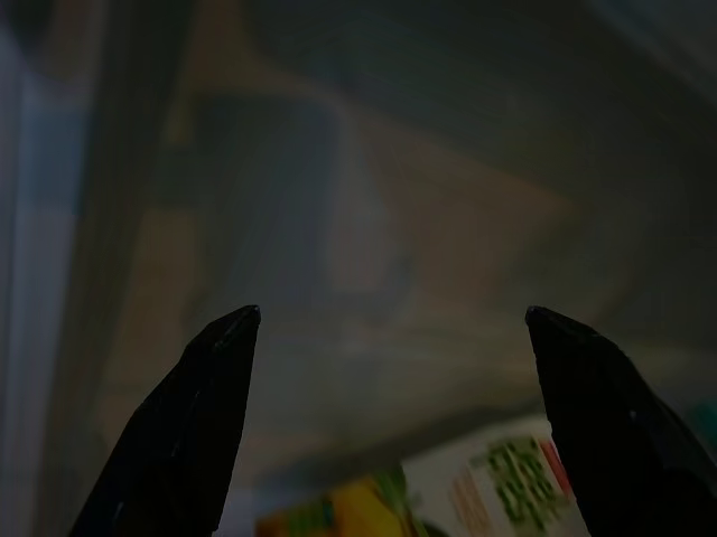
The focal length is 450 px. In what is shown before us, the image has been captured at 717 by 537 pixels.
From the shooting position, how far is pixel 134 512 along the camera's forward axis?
0.193ft

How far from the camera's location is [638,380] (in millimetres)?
76

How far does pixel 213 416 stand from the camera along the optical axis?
3.05 inches

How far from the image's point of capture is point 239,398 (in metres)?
0.093

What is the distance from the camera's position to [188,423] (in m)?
0.068

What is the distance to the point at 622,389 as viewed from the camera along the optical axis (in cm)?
7.3

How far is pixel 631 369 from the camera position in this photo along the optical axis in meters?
0.079

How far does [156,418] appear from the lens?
0.226ft

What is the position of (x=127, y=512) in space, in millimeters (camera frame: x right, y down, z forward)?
(-31, 32, 58)

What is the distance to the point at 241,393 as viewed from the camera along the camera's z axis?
0.094 m
